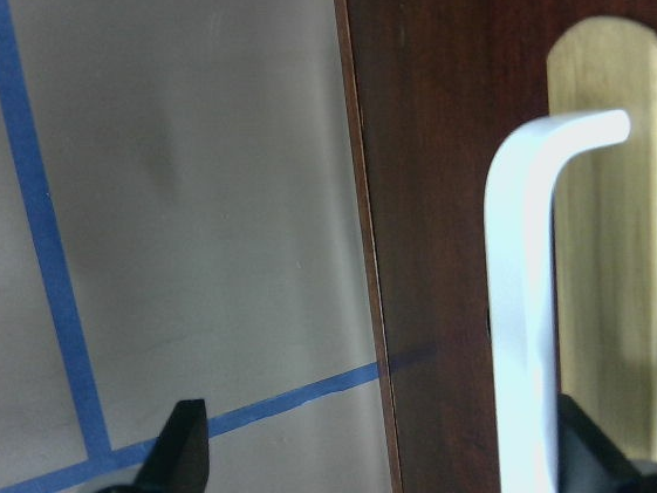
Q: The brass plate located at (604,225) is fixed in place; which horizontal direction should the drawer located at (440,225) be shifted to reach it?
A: right
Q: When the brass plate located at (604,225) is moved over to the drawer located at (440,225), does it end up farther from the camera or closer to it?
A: farther
